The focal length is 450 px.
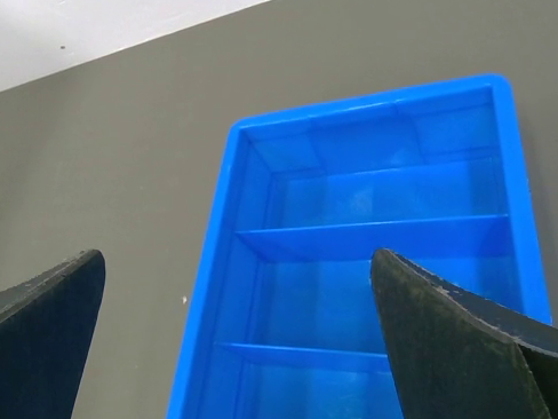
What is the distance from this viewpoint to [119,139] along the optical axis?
0.560 metres

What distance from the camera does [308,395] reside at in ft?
1.041

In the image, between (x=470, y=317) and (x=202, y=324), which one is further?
(x=202, y=324)

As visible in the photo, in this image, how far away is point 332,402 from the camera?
309 mm

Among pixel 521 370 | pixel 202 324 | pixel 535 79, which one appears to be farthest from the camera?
pixel 535 79

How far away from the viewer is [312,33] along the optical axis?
0.509 meters

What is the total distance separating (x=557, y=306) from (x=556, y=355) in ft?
0.851

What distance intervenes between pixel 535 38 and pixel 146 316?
42.1cm

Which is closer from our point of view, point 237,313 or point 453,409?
point 453,409

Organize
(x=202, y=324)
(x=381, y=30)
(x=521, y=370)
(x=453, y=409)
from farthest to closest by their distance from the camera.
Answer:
(x=381, y=30) > (x=202, y=324) > (x=453, y=409) > (x=521, y=370)

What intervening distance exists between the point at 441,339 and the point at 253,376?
25.7cm

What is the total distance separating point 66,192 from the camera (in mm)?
550

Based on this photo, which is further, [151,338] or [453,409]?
[151,338]

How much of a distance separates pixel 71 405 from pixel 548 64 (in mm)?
415

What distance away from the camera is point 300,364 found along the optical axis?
1.029 feet

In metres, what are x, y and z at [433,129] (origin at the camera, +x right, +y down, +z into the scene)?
(0.115, -0.059, 0.339)

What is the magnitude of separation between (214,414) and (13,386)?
0.224m

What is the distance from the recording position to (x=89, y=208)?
51.8cm

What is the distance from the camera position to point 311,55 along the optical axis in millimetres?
493

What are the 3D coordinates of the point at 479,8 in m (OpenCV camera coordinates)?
(0.191, -0.191, 0.432)

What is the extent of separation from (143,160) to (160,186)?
2.14 inches

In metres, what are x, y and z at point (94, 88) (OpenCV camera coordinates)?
(-0.276, -0.180, 0.647)

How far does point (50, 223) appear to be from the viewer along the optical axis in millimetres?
531
